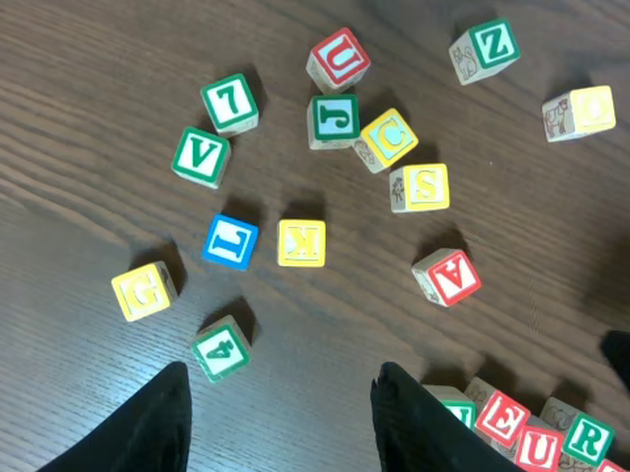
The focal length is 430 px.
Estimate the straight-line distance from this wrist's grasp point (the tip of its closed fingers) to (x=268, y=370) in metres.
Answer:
0.221

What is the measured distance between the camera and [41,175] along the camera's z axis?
282 millimetres

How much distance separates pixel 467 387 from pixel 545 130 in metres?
0.201

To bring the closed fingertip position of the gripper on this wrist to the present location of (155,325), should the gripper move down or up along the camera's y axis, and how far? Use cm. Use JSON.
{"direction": "down", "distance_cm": 3.0}

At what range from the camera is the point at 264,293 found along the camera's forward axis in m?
0.305

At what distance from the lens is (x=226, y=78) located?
0.987 ft

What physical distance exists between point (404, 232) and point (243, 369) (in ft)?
0.503

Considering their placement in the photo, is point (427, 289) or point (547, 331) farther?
point (547, 331)

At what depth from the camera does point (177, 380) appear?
0.268 feet

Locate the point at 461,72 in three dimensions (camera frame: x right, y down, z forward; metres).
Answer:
(0.106, -0.120, 0.321)

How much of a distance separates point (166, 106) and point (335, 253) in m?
0.160

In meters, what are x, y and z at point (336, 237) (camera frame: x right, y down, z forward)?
(0.015, 0.001, 0.312)

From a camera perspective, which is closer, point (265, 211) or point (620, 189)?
point (265, 211)

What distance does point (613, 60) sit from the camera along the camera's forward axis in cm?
34.3

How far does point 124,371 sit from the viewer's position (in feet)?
0.953

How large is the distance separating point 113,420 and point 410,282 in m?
0.274

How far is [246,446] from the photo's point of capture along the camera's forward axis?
0.993 ft

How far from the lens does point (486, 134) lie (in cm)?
32.8

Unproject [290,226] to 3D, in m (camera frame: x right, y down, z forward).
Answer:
(-0.016, -0.006, 0.277)

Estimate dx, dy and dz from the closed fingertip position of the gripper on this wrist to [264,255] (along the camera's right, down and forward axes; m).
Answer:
(-0.027, -0.020, 0.210)

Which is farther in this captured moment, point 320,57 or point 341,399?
point 341,399

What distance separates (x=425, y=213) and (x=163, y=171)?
0.632ft

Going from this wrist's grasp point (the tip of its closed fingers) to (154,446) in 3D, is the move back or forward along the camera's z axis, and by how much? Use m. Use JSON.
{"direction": "back", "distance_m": 0.026}

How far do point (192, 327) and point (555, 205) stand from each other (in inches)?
11.22

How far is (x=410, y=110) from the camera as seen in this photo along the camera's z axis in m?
0.320
